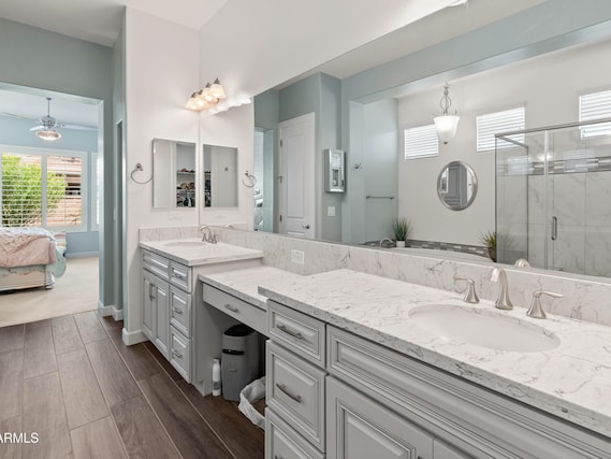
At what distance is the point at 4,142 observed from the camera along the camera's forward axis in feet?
22.0

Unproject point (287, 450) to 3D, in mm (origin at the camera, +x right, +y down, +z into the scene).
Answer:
(-72, 868, 1348)

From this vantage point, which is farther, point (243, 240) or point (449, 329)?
point (243, 240)

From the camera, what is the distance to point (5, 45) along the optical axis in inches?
128

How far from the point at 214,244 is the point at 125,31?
2068mm

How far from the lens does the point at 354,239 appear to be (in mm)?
1848

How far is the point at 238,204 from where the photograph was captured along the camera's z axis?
2889mm

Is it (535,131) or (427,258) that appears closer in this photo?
(535,131)

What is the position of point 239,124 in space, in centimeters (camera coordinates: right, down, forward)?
(-54, -87, 284)

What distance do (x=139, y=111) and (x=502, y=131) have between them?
3005 mm

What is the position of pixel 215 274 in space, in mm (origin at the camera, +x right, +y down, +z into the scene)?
(-603, 301, 2292)

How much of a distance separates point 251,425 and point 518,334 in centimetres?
154

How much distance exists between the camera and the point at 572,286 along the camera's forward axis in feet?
3.74

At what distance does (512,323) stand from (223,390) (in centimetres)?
179

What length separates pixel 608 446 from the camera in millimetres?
607

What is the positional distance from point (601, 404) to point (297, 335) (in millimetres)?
869

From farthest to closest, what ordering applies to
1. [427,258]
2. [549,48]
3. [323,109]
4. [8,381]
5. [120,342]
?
[120,342]
[8,381]
[323,109]
[427,258]
[549,48]

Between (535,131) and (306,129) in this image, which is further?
(306,129)

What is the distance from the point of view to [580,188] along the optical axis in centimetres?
109

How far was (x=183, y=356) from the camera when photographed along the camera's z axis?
2.34 m

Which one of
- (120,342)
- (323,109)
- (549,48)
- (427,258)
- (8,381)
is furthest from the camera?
(120,342)

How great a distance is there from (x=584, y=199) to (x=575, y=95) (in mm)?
332

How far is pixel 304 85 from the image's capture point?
2154mm
